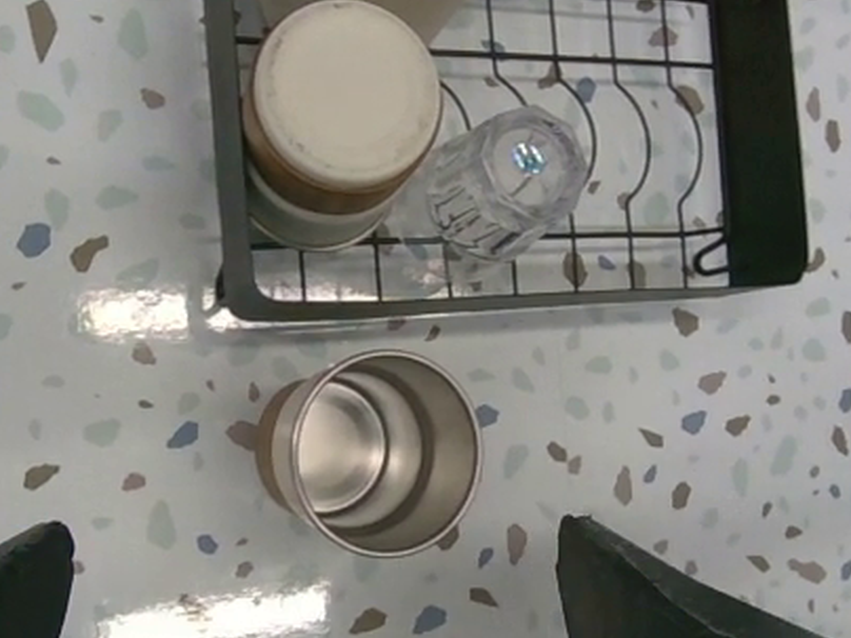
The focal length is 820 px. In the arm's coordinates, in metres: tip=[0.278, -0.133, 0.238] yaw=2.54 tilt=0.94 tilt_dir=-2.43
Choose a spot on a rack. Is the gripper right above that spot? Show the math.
Rack: pixel (654, 43)
Where the gripper would land: (162, 478)
Gap right in the picture ≈ 0.263 m
Gap up in the picture ≈ 0.240 m
Picture right, in the arm's axes = (cos(yaw), sin(yaw)) = (cos(2.54), sin(2.54)) = (-0.824, 0.566)
Picture up, in the arm's axes = (-sin(yaw), cos(yaw)) = (-0.566, -0.824)
Move = gap right × picture right + gap up × picture up = 0.263 × (-0.824, 0.566) + 0.240 × (-0.566, -0.824) = (-0.353, -0.049) m
Target = tip + move = (0.278, -0.133) + (-0.353, -0.049) = (-0.075, -0.182) m
Distance to move = √((-0.353)² + (-0.049)²) = 0.356 m
Lined up (within 0.02 m)? 0.356 ≥ 0.02, so no
